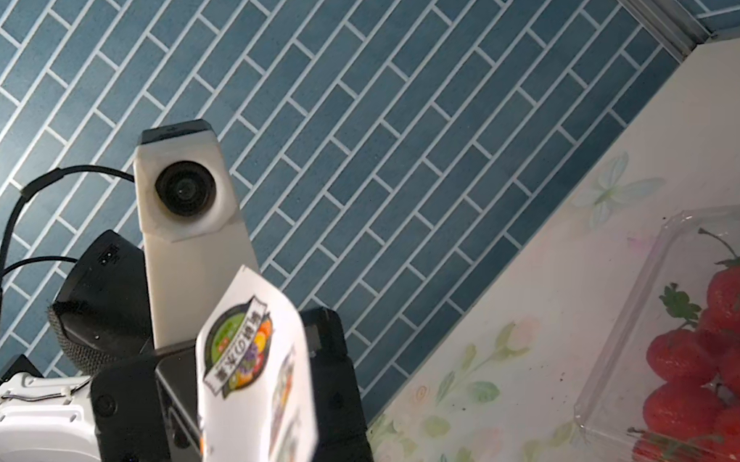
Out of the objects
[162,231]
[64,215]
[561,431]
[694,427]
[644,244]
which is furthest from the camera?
[64,215]

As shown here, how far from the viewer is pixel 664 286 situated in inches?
17.76

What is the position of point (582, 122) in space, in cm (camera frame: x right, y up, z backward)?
(28.6, 14.8, -78.5)

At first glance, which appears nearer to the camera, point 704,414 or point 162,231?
point 162,231

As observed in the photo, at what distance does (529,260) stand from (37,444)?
1.987 feet

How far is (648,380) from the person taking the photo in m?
0.42

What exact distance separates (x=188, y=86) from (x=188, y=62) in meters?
0.03

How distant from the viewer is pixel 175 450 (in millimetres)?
164

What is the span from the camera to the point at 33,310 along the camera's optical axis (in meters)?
0.66

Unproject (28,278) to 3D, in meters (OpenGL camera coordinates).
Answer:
(-0.514, -0.070, -0.645)

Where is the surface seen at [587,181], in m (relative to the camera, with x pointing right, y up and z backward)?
(0.270, 0.064, -0.730)

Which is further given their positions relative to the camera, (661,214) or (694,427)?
(661,214)

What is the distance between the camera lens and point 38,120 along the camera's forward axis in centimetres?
60.8

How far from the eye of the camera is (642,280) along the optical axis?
18.03 inches

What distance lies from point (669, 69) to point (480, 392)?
510 millimetres

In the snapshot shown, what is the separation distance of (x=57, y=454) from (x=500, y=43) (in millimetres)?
706

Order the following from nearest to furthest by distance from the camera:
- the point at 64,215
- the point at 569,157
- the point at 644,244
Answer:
1. the point at 644,244
2. the point at 64,215
3. the point at 569,157

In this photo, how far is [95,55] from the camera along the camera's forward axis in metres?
0.61

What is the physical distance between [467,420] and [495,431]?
1.73 inches

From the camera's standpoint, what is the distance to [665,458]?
1.246 feet

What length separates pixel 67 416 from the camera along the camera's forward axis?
0.35m

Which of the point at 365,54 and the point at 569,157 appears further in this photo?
the point at 569,157

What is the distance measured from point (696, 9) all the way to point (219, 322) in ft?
2.66
